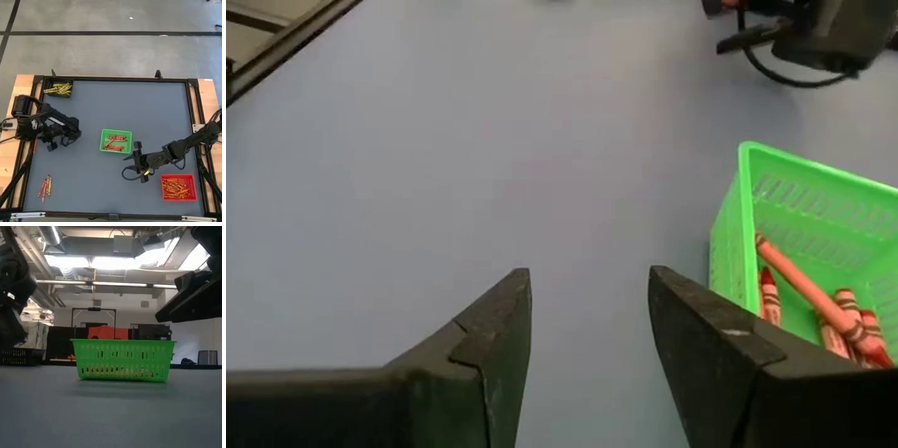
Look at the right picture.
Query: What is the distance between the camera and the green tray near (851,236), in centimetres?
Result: 21.3
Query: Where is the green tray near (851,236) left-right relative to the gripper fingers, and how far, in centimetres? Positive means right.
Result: +14.9
